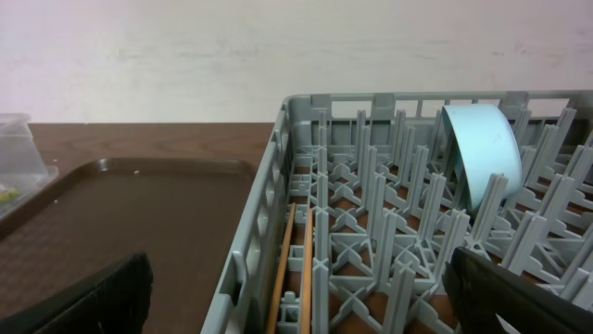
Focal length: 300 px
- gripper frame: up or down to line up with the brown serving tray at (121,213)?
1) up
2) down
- 2
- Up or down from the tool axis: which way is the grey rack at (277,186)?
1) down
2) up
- 1
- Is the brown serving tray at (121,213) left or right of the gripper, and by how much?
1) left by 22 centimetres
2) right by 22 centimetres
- 1
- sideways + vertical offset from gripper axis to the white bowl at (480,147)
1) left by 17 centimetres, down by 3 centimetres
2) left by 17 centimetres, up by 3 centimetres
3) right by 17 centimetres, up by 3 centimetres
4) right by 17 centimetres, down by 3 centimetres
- 4
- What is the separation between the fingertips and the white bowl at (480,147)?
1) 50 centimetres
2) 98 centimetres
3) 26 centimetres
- 3
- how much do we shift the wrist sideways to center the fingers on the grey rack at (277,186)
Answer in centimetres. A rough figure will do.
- left by 2 centimetres
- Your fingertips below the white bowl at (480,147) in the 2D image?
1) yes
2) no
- 1
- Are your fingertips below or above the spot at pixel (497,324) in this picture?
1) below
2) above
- 2
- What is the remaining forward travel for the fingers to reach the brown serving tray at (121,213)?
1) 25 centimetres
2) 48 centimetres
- 1
